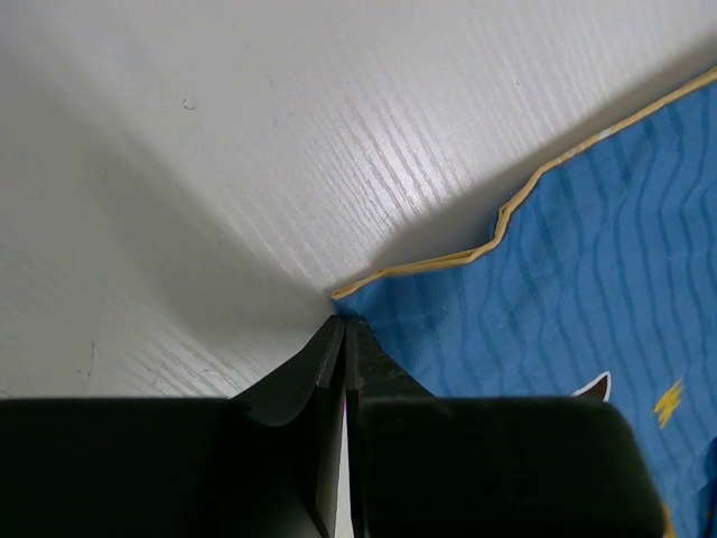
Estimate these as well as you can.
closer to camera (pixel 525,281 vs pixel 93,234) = pixel 93,234
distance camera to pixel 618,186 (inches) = 6.3
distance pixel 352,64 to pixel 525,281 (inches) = 3.8
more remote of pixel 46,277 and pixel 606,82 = pixel 606,82
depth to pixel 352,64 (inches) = 4.8
